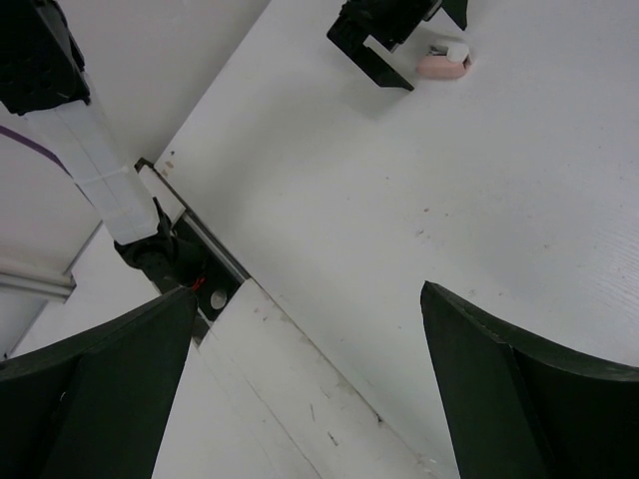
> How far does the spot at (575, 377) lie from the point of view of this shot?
63 millimetres.
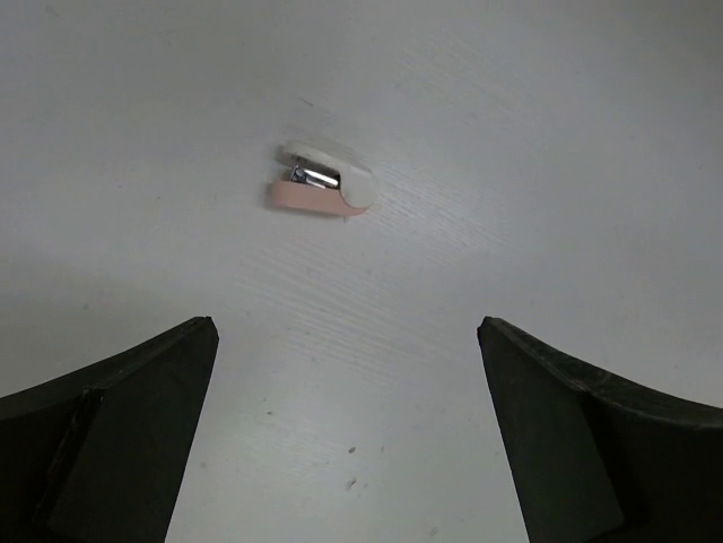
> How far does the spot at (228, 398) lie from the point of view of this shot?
301 millimetres.
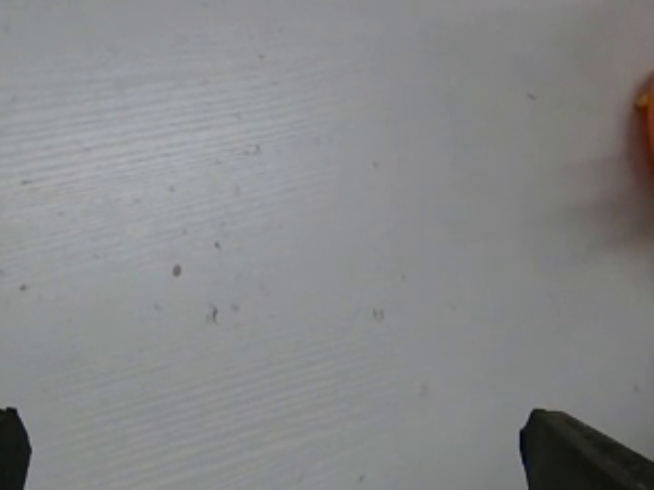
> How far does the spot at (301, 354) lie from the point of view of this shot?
411 millimetres.
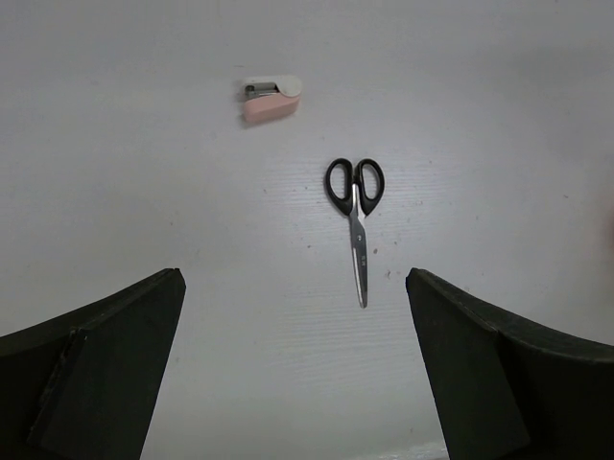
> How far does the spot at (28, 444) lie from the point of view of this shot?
72 millimetres.
